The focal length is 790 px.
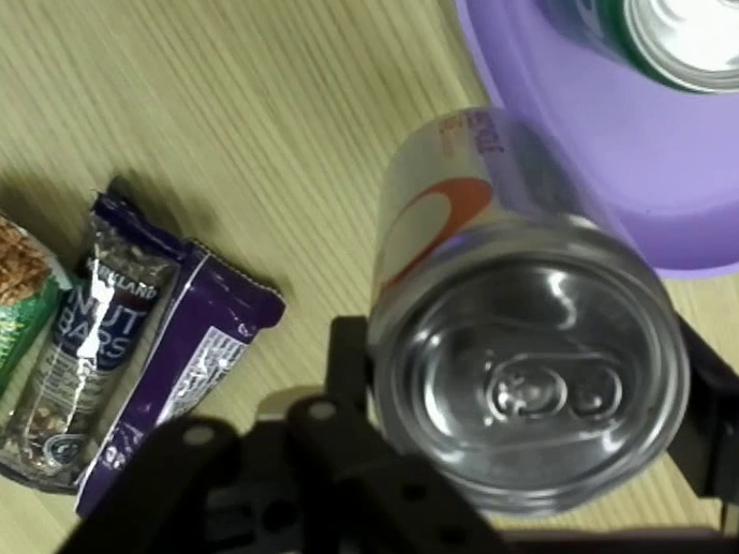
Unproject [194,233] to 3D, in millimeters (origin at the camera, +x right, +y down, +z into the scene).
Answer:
(-72, -18, 324)

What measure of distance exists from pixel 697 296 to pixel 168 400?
0.224 meters

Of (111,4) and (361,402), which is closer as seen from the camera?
(361,402)

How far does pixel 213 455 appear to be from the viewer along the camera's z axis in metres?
0.111

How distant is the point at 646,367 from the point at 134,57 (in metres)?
0.233

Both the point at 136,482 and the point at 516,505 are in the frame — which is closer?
the point at 136,482

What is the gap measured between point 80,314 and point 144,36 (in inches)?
4.42

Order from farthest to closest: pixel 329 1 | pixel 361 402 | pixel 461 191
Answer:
1. pixel 329 1
2. pixel 461 191
3. pixel 361 402

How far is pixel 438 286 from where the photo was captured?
0.442ft

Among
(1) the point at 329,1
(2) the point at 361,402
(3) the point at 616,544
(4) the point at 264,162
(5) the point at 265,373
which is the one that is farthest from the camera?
(5) the point at 265,373

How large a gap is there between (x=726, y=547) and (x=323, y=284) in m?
0.243

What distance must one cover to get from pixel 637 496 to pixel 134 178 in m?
0.267

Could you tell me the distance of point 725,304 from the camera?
1.078 feet

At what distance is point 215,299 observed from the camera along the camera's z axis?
315 mm

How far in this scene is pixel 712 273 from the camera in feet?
1.003

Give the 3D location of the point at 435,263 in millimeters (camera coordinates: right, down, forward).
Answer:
(11, -2, 136)

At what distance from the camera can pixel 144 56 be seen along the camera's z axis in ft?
0.970

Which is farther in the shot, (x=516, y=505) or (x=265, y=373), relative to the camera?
(x=265, y=373)

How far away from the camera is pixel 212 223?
1.055 ft

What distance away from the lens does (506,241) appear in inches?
5.24

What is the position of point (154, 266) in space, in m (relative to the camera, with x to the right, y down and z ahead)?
(-0.086, -0.004, 0.312)

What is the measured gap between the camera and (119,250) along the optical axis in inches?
12.17

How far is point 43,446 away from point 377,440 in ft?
0.878
